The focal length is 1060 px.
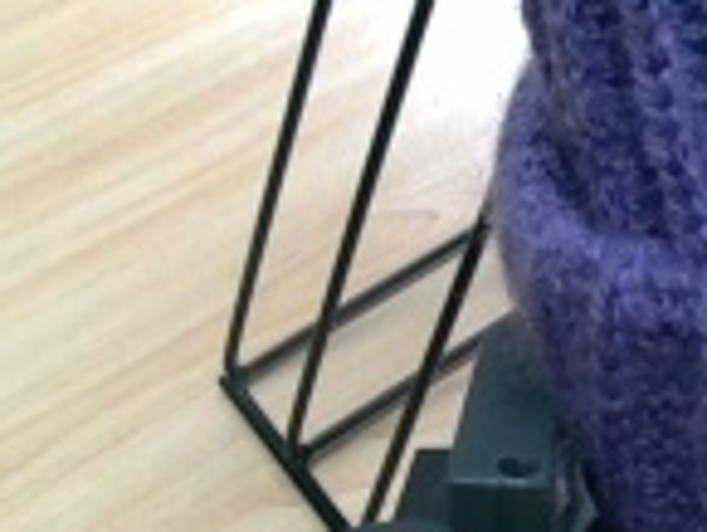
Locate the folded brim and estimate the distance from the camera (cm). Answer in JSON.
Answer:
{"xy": [704, 480], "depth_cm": 7.2}

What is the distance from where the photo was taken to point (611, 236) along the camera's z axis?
7.1cm

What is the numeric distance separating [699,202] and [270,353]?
22.4 centimetres

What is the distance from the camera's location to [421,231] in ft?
1.02

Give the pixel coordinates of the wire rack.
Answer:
(343, 236)

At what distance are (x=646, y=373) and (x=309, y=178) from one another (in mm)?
264

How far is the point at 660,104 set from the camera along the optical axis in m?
0.07

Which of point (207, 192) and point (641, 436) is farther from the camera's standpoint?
point (207, 192)

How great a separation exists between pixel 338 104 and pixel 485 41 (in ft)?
0.18

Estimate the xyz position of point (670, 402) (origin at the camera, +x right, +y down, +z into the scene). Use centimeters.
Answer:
(2.2, 0.9, 7.0)

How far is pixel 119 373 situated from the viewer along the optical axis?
0.29 meters

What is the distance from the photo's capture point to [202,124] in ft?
1.15

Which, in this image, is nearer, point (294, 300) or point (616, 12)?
point (616, 12)

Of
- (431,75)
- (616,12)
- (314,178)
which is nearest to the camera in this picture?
(616,12)

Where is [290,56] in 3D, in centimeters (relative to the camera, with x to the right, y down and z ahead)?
(-1.9, -6.9, 36.6)

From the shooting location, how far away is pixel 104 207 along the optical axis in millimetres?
334

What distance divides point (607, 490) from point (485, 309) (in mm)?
212

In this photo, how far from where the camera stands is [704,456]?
0.234ft

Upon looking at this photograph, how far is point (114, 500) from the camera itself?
10.67 inches
